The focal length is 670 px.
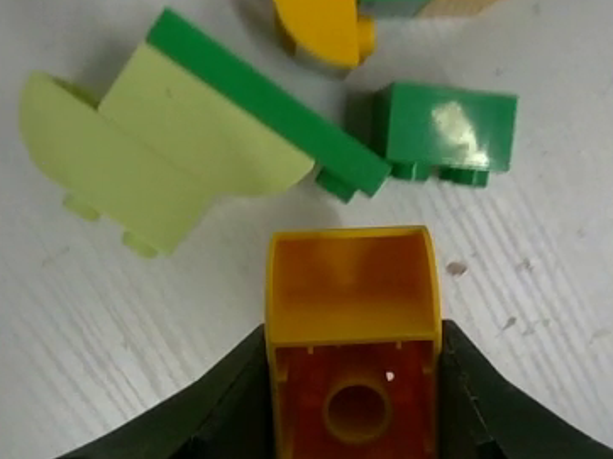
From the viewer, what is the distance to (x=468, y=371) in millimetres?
107

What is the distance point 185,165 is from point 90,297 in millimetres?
58

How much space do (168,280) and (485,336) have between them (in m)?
0.095

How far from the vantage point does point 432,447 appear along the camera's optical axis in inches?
5.04

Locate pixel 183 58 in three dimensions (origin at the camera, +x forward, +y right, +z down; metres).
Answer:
(0.157, -0.027, -0.039)

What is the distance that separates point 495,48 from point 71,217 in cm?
12.8

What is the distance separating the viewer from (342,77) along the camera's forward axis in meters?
0.186

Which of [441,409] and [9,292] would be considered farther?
[9,292]

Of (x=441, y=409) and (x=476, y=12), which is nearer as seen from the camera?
(x=441, y=409)

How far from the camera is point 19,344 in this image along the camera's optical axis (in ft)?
0.641

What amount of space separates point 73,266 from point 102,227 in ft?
0.045

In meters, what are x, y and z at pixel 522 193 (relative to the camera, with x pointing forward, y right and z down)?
(0.195, 0.065, -0.011)

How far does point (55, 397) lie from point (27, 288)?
32 mm

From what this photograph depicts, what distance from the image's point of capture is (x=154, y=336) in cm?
19.6

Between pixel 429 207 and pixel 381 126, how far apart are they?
1.40 inches

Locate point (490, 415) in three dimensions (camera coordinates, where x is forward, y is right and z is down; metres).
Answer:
(0.088, 0.025, 0.025)

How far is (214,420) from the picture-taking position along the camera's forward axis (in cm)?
9.2

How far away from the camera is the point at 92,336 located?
196 millimetres

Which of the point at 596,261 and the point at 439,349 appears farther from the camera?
the point at 596,261

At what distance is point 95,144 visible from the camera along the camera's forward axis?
158 mm

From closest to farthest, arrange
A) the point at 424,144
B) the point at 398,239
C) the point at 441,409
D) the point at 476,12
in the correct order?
the point at 441,409
the point at 398,239
the point at 424,144
the point at 476,12

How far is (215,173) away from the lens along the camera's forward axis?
0.160m

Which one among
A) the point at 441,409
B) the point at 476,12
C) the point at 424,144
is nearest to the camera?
the point at 441,409
